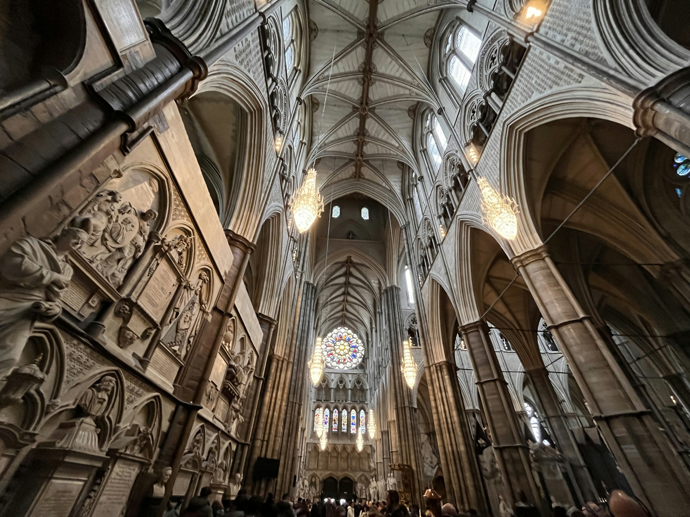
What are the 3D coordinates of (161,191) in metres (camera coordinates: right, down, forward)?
(-2.70, -0.99, 4.36)

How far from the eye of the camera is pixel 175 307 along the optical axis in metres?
4.70

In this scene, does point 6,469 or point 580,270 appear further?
point 580,270

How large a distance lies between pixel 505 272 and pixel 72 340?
1426 centimetres

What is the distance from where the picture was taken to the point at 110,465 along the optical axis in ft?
10.8

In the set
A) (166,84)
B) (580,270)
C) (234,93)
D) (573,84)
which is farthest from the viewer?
(580,270)

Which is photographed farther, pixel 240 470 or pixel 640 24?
pixel 240 470

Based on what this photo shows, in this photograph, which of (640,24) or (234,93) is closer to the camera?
(640,24)

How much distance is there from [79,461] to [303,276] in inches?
643

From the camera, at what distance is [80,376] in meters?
2.96

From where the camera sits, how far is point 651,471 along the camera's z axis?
186 inches

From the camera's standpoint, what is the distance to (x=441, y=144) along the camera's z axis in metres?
13.4

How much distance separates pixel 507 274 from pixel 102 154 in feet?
47.0

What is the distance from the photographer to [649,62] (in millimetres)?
4562

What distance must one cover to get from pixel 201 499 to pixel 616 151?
12.1m

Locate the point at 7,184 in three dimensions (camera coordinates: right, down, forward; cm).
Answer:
(-246, -54, 216)

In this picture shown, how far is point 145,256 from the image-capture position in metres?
4.00

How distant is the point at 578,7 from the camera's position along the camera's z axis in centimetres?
574

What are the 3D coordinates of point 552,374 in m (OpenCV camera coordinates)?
(13.55, 7.57, 19.34)

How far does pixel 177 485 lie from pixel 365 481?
28368mm

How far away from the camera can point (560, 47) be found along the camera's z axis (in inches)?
236

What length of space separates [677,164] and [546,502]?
1008 centimetres

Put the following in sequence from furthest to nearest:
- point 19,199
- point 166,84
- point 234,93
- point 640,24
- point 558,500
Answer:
point 558,500
point 234,93
point 640,24
point 166,84
point 19,199
